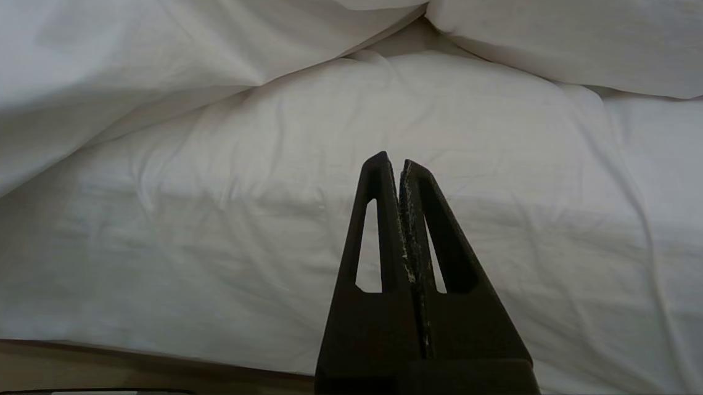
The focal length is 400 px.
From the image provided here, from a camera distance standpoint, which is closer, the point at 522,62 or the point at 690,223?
the point at 690,223

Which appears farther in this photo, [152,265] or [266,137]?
[152,265]

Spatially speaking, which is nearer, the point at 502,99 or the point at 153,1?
the point at 153,1

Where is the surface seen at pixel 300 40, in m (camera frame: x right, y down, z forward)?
(-0.037, -0.114, 0.286)

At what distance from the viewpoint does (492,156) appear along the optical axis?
25.5 centimetres

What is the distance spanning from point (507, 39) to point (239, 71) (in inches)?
7.55

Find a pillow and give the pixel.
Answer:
[589,21]

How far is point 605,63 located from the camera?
265mm

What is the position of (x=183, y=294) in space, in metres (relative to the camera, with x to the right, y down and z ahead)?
(-0.142, 0.081, 0.342)

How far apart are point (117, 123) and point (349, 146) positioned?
16.2 centimetres

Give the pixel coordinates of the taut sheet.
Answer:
[406, 150]

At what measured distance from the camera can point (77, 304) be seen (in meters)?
0.385

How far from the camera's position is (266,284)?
305mm

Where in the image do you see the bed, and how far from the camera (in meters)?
[155, 286], 0.347 meters

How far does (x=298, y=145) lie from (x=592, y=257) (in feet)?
0.684

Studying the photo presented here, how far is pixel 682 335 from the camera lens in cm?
25.7

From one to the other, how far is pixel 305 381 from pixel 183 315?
0.130 metres

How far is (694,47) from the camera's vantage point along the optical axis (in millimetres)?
235

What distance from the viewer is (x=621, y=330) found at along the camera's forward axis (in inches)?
10.42

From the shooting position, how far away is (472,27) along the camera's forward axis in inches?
11.24
